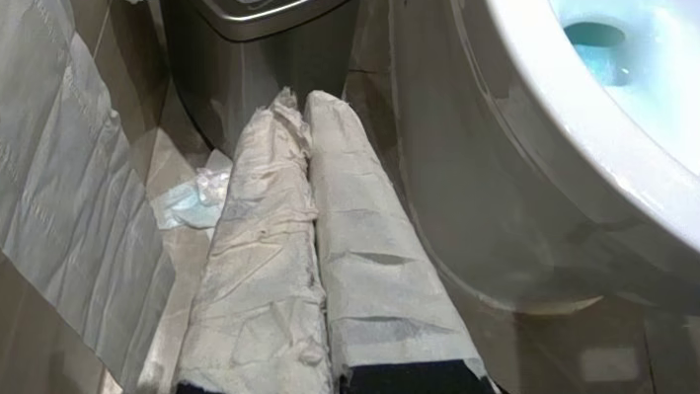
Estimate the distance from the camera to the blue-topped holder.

not in this picture

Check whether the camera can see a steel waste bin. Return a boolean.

true

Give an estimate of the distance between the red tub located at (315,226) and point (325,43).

red tub not found

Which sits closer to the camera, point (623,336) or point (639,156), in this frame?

point (639,156)

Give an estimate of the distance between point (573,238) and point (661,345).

366 millimeters

